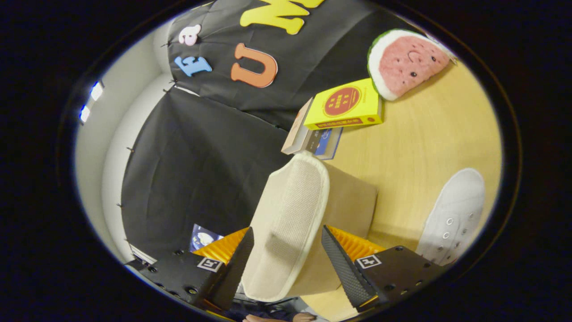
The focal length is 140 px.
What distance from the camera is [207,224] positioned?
3.011ft

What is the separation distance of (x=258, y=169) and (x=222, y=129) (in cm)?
47.3

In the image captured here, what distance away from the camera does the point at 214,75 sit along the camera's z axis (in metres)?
0.726

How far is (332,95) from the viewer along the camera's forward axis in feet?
1.362

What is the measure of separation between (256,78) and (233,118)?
44.7 centimetres

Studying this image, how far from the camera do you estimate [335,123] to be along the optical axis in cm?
38.1

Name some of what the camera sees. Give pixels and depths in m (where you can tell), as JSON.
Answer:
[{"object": "tan storage box", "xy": [352, 201], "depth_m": 0.188}, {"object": "watermelon plush", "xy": [406, 63]}, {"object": "storage box lid", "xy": [290, 214], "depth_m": 0.139}]

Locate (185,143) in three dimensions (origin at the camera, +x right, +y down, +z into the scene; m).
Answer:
(-0.893, -0.206, 0.970)

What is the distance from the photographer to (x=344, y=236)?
111 millimetres

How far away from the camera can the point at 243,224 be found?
993 millimetres

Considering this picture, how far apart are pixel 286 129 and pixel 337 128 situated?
0.730 metres

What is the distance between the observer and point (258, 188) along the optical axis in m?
1.036

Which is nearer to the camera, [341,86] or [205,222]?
[341,86]

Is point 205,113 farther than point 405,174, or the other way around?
point 205,113

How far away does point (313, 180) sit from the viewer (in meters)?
0.149

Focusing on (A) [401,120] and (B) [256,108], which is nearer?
(A) [401,120]

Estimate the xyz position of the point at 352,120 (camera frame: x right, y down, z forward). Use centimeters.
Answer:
(16.2, -12.9, 33.4)

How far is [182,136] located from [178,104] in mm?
441
